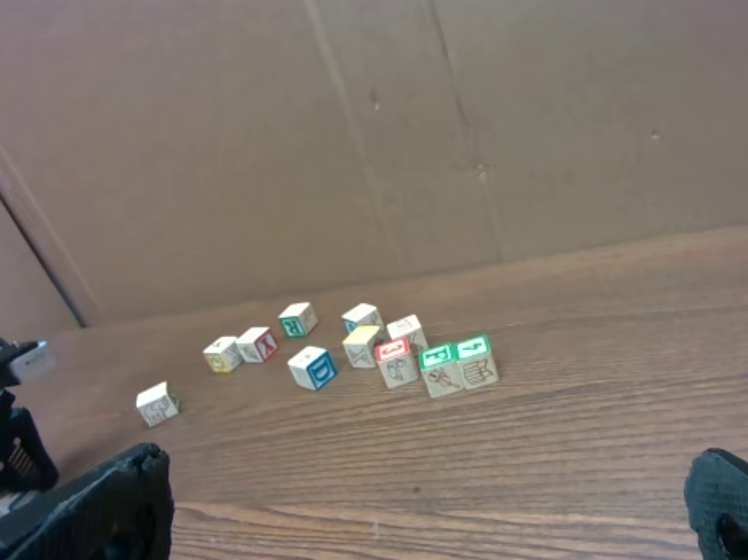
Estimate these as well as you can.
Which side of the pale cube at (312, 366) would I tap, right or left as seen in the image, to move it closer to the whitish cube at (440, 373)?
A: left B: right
A
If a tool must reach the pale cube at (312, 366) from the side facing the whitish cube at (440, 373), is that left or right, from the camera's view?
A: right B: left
A
